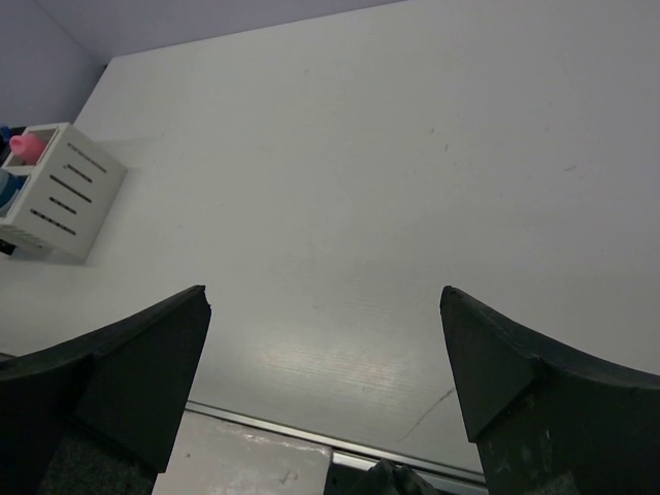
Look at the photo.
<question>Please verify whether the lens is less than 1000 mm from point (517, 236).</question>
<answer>Yes</answer>
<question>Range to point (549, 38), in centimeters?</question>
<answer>55.6 cm</answer>
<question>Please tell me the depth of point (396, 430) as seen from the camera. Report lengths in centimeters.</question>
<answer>40.4 cm</answer>
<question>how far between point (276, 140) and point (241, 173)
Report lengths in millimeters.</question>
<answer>77 mm</answer>
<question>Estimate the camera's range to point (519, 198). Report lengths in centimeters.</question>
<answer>46.7 cm</answer>
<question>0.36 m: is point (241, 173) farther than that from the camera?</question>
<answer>Yes</answer>
